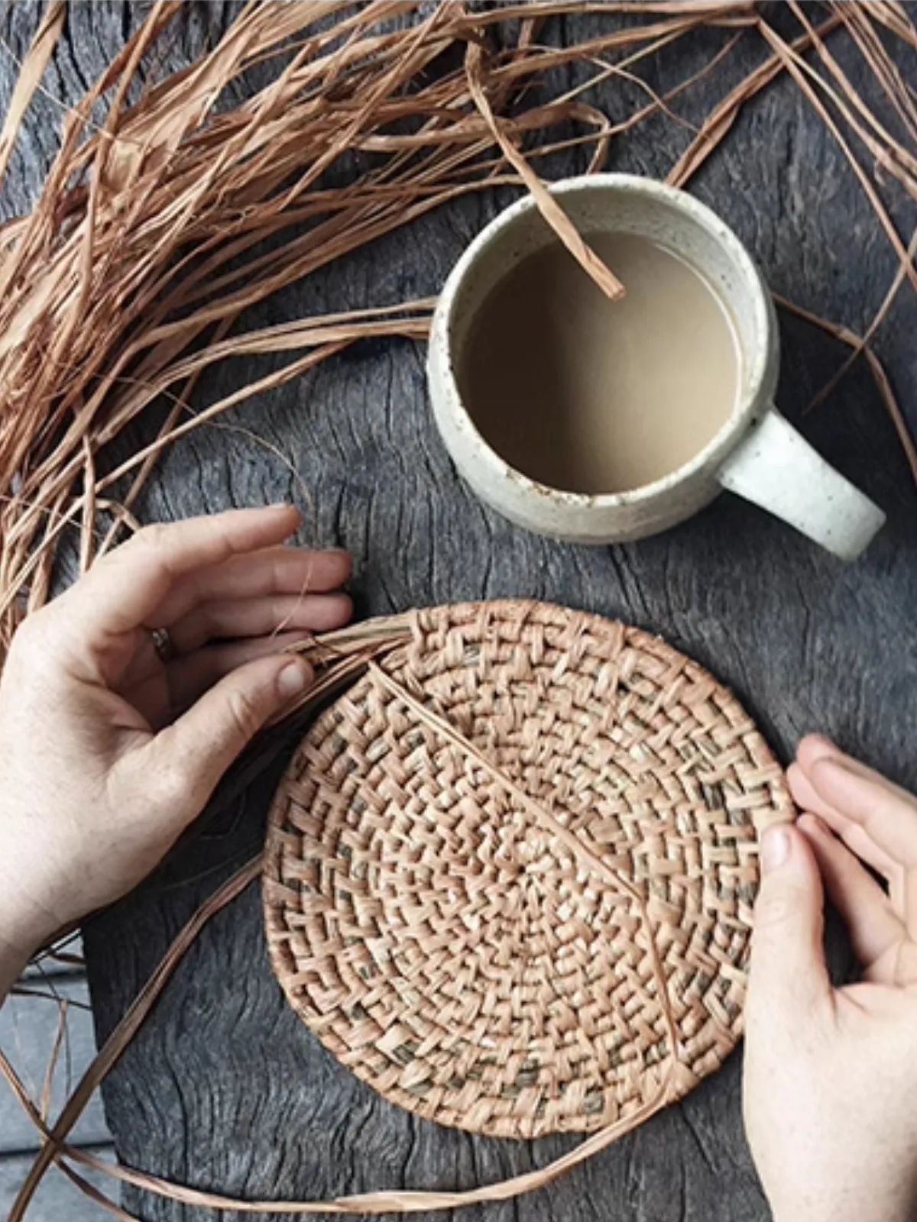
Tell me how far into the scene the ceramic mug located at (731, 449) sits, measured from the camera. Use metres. Approx. 0.60 metres.
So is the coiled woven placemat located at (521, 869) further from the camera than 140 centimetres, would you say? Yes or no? No.
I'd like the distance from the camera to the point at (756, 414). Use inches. Approx. 24 inches.
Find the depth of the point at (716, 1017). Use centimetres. Approx. 65 centimetres.
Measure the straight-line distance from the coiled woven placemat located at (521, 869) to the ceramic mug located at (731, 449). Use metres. Approx. 0.14 metres.
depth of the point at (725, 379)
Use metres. Approx. 0.63 metres.
